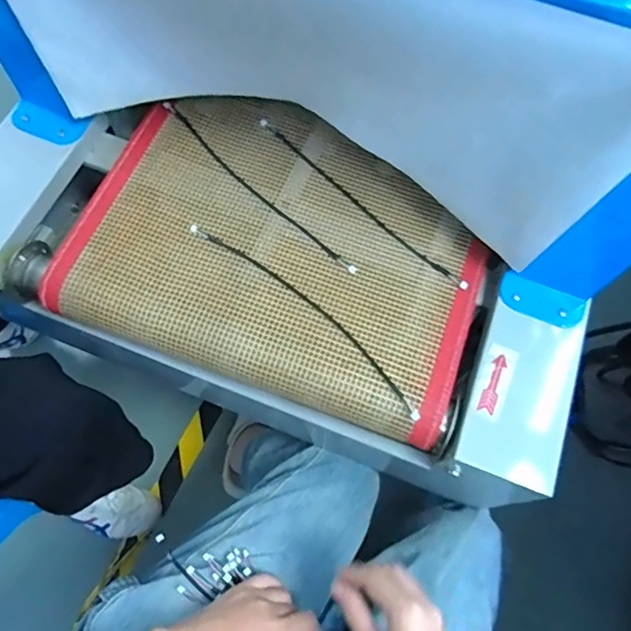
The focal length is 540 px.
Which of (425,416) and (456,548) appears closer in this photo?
(425,416)

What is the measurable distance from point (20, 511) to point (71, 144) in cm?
62.6

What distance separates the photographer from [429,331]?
1.644 ft

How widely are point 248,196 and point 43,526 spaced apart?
79.3 cm

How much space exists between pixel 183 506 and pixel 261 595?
1.828 feet

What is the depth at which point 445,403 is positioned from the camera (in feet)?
1.546

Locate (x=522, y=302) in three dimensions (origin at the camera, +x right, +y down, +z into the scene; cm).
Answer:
(19.5, -1.2, 50.5)

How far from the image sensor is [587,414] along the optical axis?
1091 mm

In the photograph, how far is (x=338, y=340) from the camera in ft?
1.625

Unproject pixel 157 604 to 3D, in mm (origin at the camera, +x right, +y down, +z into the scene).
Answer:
(-143, 261, 483)

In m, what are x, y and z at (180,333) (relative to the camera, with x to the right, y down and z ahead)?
(-0.130, 0.018, 0.514)

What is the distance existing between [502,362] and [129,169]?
0.418m

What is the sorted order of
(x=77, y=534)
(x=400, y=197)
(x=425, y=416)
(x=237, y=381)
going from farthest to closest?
(x=77, y=534), (x=400, y=197), (x=237, y=381), (x=425, y=416)

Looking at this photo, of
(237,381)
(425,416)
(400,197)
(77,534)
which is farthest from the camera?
(77,534)

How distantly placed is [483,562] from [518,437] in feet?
0.561

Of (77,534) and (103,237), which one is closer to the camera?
(103,237)

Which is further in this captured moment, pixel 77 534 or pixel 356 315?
pixel 77 534

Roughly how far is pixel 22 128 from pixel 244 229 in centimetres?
26.1

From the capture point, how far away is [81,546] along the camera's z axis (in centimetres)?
100.6

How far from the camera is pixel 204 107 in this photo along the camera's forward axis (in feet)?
1.919

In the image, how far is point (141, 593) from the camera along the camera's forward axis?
486 mm

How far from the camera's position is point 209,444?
1010 millimetres

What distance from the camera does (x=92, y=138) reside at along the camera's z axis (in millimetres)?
569
